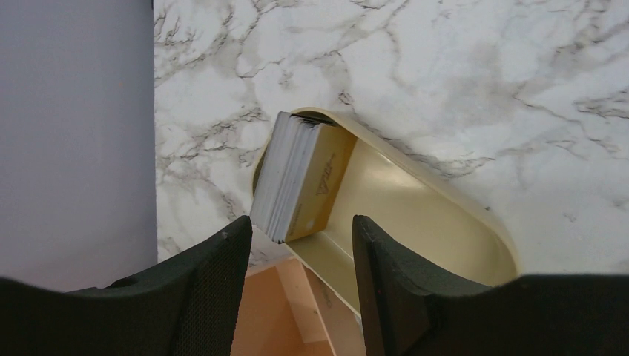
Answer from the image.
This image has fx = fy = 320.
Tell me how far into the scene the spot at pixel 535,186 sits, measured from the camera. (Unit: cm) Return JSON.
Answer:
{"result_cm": 19.5}
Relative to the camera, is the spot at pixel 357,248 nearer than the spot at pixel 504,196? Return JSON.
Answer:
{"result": true}
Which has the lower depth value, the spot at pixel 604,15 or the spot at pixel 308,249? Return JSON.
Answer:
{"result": "spot at pixel 604,15"}
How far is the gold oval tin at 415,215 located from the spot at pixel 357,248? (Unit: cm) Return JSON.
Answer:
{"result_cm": 11.1}
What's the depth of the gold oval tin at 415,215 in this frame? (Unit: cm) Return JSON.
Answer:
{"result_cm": 23.2}
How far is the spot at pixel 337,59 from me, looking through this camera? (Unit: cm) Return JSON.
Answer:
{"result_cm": 25.5}
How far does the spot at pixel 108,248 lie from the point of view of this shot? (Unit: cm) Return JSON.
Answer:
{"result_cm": 39.3}
